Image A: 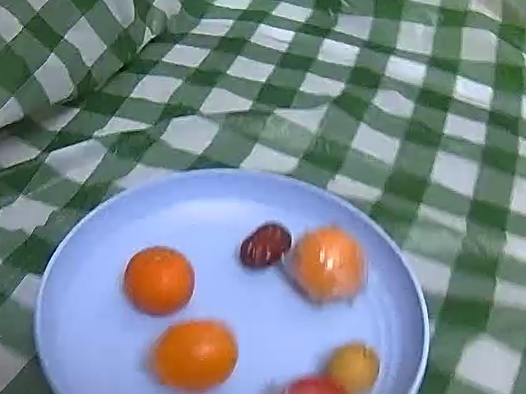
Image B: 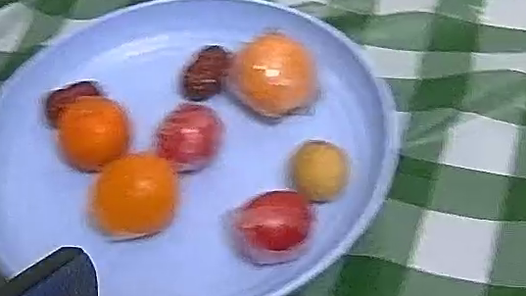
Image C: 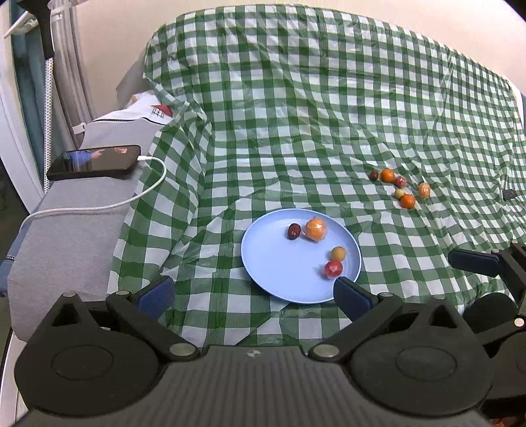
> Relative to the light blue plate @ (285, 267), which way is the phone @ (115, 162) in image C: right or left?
Left.
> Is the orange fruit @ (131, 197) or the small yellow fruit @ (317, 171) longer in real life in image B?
The orange fruit.
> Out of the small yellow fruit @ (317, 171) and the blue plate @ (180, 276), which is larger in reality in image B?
The blue plate.
